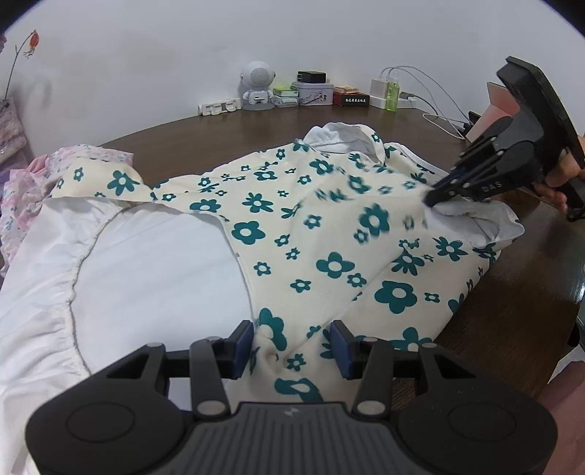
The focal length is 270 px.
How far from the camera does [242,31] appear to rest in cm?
48.5

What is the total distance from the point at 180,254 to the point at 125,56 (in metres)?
0.590

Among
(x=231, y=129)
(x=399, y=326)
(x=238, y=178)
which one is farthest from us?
(x=231, y=129)

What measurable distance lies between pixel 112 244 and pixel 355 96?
0.698 metres

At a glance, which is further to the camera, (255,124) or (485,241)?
(255,124)

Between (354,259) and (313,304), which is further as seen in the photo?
(354,259)

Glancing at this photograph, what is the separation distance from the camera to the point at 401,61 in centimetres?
67.8

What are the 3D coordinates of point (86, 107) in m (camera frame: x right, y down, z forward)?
(-0.492, -0.374, 0.431)

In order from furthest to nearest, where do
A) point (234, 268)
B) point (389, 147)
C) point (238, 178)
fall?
point (389, 147)
point (238, 178)
point (234, 268)

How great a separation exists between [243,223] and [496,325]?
234mm

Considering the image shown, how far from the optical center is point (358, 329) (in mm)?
159

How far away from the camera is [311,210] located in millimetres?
237

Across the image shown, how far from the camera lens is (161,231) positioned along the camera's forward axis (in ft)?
0.757

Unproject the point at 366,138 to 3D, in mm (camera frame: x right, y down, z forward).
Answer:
(101, -165, 326)

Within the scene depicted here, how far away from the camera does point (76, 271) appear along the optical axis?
191mm

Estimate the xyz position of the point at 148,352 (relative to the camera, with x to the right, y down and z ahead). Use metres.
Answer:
(-0.051, 0.032, 0.085)

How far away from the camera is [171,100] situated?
1.759 feet

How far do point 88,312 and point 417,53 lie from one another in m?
1.099

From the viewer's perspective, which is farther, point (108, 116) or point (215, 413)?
point (108, 116)

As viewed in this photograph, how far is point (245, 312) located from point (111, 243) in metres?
0.163

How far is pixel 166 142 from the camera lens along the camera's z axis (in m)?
0.442

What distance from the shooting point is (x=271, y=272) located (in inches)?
7.68

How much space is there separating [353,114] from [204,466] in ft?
2.285
